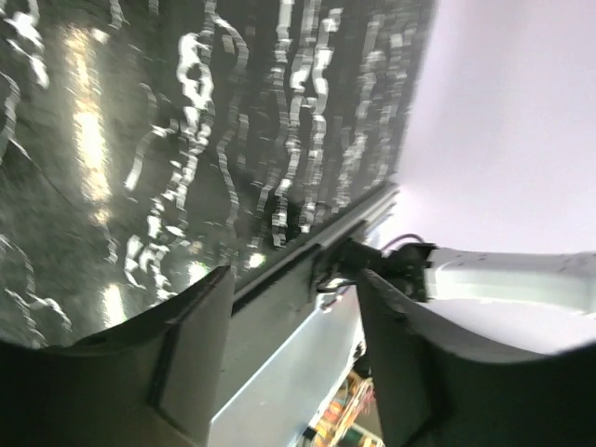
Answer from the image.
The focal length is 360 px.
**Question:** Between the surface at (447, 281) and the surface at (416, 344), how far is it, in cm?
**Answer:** Close to 43.8 cm.

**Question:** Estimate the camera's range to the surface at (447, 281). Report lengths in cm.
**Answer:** Roughly 47.6 cm from the viewpoint.

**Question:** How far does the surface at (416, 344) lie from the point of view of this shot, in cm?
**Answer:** About 7.6 cm.

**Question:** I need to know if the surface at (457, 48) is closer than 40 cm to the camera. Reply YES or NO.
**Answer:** NO

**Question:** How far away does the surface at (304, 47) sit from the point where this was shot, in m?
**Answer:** Maybe 0.318 m.

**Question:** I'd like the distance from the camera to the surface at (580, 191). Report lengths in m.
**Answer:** About 0.652 m.

